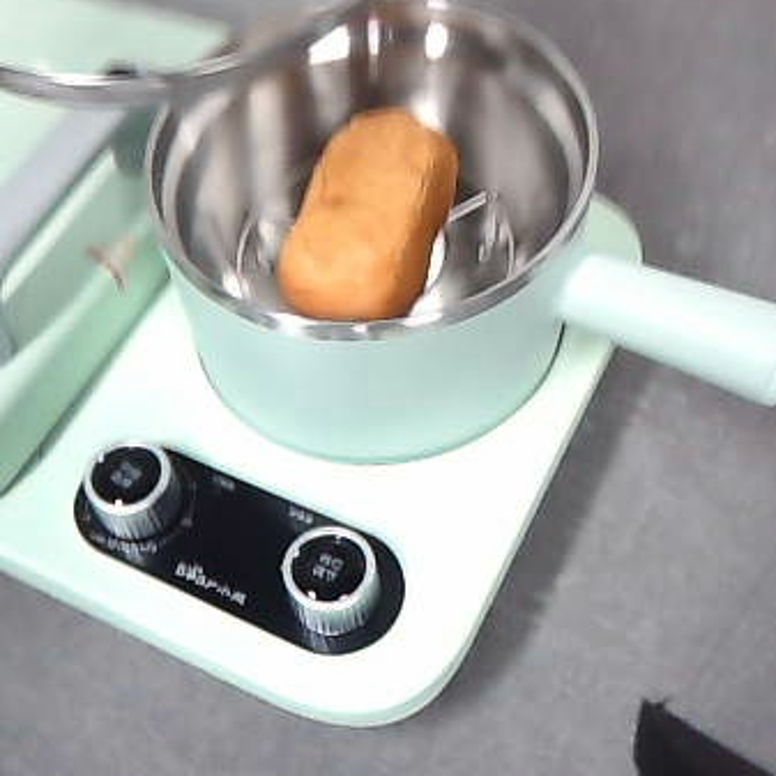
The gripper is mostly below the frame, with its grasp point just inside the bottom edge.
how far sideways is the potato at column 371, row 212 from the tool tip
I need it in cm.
Estimate: 2.0 cm right.
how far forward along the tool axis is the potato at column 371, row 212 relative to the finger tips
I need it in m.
Around 0.263 m to go.
